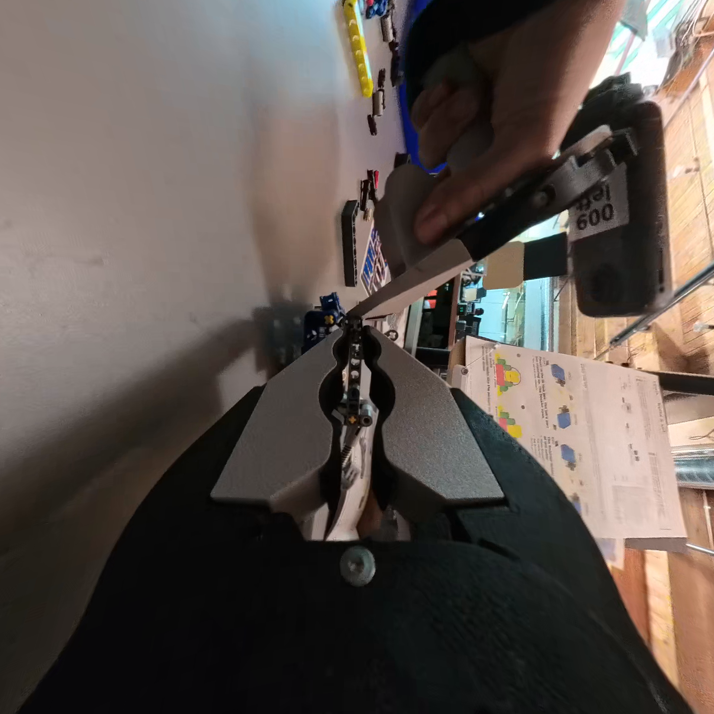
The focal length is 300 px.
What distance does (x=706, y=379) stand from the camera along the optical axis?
0.721m

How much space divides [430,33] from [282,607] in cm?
22.7

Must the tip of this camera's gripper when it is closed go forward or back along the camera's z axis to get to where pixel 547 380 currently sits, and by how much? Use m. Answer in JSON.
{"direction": "forward", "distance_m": 0.347}

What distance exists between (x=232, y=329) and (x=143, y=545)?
0.089m

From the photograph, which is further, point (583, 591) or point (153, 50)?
point (153, 50)

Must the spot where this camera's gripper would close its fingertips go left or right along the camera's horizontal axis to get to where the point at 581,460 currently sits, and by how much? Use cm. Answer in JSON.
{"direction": "right", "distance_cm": 35.4}

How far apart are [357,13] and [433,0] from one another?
3.41 inches

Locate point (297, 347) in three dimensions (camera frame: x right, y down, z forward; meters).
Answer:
(-0.036, -0.006, 0.184)

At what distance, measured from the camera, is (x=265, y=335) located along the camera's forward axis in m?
0.152

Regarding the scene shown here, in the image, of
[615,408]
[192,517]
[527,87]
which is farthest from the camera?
[615,408]

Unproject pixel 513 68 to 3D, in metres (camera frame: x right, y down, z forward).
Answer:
(0.068, -0.124, 0.129)

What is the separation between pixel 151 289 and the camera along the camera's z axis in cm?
9.4

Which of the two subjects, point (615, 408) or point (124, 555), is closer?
point (124, 555)

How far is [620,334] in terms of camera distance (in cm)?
430.8

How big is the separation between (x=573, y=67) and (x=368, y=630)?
0.194 metres

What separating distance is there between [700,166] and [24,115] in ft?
19.755

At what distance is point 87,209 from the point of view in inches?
3.00

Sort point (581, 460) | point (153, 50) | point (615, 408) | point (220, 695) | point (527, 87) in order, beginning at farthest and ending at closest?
1. point (615, 408)
2. point (581, 460)
3. point (527, 87)
4. point (153, 50)
5. point (220, 695)

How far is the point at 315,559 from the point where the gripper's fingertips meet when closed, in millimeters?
113

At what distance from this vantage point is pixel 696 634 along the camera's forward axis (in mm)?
2902

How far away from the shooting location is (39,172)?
0.220ft

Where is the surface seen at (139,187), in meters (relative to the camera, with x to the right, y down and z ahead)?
(-0.063, -0.049, 0.087)

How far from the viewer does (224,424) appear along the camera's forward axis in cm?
8.1

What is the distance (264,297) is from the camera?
14.8 centimetres

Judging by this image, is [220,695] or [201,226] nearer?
[220,695]

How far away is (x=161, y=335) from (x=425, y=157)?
0.163 meters

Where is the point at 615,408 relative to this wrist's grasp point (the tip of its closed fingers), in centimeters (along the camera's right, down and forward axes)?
(44.9, 10.4, 36.8)
